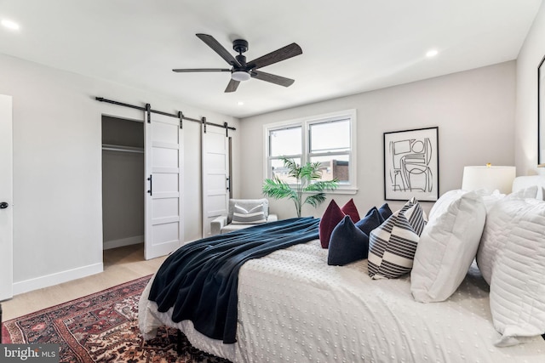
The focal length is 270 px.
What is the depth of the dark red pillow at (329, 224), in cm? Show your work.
Opposite edges: (340, 207), (320, 245)
True span ~ 30.1 cm
Span in pixels = sqrt((340 - 320)**2 + (245 - 207)**2) = 43 px
Distance = focal length * true span / span in pixels = 270 * 30.1 / 43 = 189.0 cm
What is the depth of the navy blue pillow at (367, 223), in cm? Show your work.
Opposite edges: (360, 230), (379, 212)
True span ~ 17.8 cm
Span in pixels = sqrt((379 - 360)**2 + (230 - 212)**2) = 26 px
Distance = focal length * true span / span in pixels = 270 * 17.8 / 26 = 184.8 cm
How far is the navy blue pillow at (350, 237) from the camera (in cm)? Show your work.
Opposite edges: (345, 215), (345, 265)
True span ~ 28.7 cm
Span in pixels = 265 - 215 = 50 px
Distance = focal length * true span / span in pixels = 270 * 28.7 / 50 = 155.0 cm
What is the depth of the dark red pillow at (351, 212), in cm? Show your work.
Opposite edges: (347, 202), (356, 222)
True span ~ 19.5 cm
Span in pixels = sqrt((356 - 347)**2 + (222 - 202)**2) = 22 px
Distance = focal length * true span / span in pixels = 270 * 19.5 / 22 = 239.3 cm
